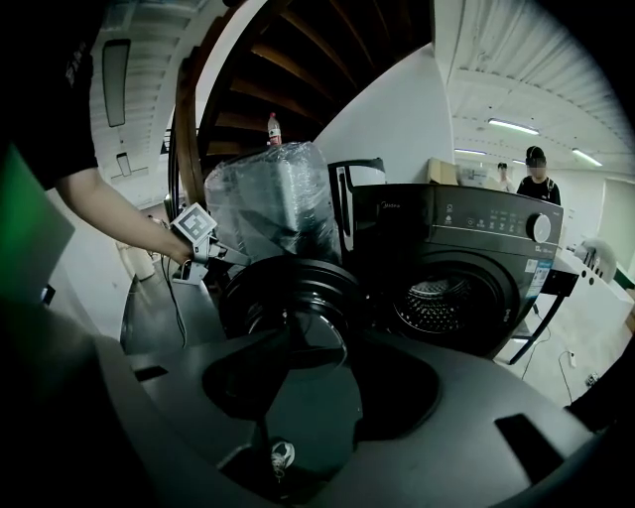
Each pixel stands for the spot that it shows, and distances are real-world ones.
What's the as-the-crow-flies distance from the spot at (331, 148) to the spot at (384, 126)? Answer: 63.7 cm
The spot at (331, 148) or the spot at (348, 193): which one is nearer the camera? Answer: the spot at (348, 193)
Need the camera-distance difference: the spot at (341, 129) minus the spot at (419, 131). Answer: 32.3 cm
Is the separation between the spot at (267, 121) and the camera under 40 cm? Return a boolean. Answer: false
